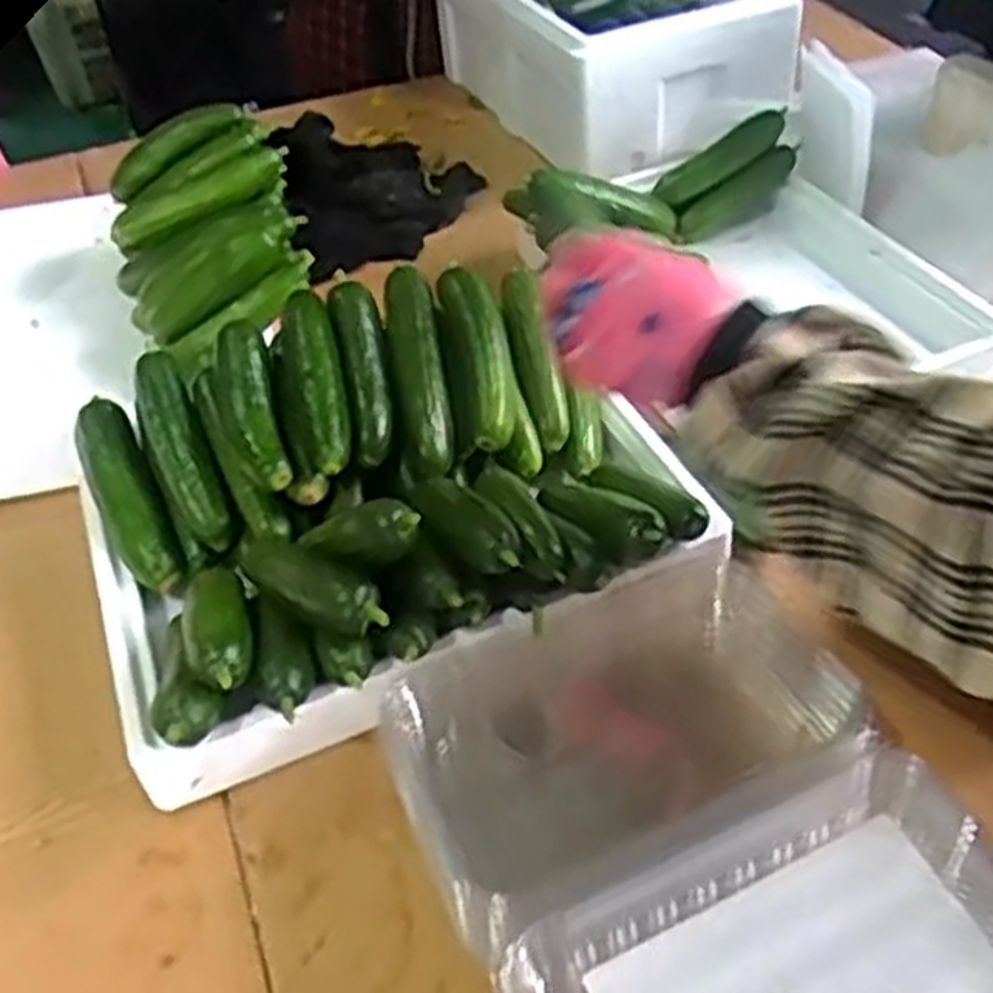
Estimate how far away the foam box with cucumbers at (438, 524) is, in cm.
67.8
